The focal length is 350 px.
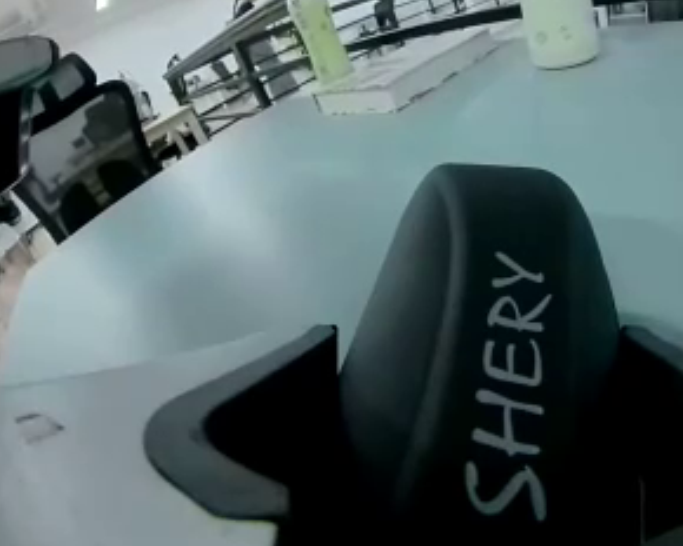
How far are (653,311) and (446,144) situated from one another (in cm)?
21.1

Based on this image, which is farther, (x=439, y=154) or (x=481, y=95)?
(x=481, y=95)

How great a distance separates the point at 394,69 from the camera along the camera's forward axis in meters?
0.403

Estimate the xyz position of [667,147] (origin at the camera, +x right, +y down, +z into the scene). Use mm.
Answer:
(189, -62, 141)

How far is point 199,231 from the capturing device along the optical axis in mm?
370

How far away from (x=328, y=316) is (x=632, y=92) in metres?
0.280

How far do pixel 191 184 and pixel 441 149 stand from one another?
39.7cm

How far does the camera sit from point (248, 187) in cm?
40.3

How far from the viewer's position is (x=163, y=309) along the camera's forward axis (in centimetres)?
28.6

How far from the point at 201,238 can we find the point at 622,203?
0.344m

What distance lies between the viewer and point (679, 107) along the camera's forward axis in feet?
0.502

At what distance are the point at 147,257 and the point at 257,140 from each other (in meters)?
0.272

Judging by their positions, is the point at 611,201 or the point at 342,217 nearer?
the point at 611,201

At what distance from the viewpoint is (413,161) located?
27.5cm

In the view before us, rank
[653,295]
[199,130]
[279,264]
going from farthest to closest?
[199,130] > [279,264] > [653,295]

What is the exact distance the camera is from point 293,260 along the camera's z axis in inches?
9.92

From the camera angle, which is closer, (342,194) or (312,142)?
(342,194)

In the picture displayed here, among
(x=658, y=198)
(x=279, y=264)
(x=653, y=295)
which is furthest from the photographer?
(x=279, y=264)

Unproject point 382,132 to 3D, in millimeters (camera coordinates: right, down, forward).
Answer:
(37, -141, 348)

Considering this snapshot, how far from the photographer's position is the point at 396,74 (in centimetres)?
38.1

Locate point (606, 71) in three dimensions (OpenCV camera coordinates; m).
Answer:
(0.244, -0.180, 0.232)

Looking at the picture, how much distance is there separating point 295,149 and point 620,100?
36.4 centimetres

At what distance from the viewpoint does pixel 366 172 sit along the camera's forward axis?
297 mm
